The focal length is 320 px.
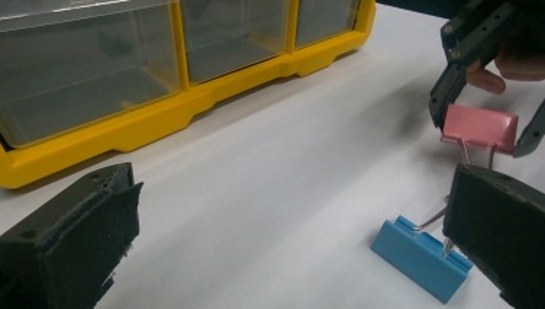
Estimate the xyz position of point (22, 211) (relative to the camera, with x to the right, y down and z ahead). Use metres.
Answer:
(-0.146, 0.033, 0.177)

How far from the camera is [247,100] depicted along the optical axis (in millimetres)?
289

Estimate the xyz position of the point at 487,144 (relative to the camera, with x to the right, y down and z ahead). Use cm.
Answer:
(13.7, -0.6, 20.4)

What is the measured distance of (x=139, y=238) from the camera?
170 millimetres

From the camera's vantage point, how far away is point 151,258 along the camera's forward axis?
0.529 feet

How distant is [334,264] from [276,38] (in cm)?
21.1

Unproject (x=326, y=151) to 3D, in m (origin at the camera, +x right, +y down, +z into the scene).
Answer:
(0.041, -0.002, 0.239)

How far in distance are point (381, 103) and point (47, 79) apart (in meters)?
0.262

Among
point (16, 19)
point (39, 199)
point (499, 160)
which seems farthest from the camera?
point (499, 160)

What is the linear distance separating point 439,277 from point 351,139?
0.124 metres

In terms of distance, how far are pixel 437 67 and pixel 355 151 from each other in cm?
20.9

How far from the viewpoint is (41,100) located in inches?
6.87

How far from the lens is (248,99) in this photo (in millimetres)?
290

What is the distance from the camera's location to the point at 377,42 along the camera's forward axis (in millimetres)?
423

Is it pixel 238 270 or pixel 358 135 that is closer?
pixel 238 270

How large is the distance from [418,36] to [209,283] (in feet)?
1.448

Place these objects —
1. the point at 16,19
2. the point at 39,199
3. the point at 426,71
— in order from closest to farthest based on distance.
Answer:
1. the point at 16,19
2. the point at 39,199
3. the point at 426,71

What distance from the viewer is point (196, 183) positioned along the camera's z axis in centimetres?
20.5

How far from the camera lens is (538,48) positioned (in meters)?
0.237

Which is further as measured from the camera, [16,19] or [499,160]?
[499,160]

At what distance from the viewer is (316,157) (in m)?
0.233

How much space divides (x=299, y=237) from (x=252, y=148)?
8.2 cm

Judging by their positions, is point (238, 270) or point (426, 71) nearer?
point (238, 270)
